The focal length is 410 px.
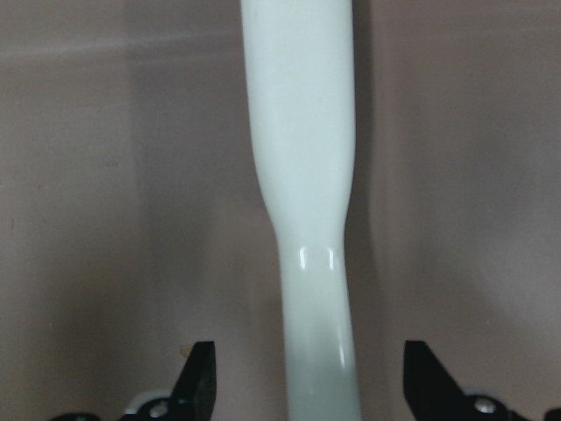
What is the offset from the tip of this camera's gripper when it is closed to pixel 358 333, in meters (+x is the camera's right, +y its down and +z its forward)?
(0.026, 0.005, 0.049)

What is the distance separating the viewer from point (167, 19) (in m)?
0.20

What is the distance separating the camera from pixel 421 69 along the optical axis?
0.657 feet

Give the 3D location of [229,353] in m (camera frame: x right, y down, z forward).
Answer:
(-0.027, 0.072, 0.208)

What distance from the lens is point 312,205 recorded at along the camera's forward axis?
14.0 cm

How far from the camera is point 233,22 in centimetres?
19.6

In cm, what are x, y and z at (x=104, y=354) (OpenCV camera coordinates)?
(-9.0, 7.2, 20.6)

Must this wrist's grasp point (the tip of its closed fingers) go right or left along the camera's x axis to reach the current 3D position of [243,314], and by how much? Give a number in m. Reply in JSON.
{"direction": "left", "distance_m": 0.032}

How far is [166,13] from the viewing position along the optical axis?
19.5 centimetres

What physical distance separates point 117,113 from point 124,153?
0.02m

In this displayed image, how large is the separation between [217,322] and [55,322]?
0.267ft

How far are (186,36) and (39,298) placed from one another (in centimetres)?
14.9

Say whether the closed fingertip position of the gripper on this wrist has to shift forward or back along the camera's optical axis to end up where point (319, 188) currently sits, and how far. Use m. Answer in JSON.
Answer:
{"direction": "back", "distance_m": 0.020}

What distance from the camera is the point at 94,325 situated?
205 millimetres

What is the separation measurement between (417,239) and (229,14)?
14.4cm

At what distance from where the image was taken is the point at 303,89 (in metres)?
0.14

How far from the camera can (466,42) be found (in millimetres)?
200

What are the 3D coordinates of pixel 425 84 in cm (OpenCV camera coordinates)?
(7.1, -6.3, 20.1)

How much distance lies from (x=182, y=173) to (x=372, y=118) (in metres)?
0.10

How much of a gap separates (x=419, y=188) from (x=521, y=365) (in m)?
0.11

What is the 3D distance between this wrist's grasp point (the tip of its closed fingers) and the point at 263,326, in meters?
0.05

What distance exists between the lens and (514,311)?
0.21 meters
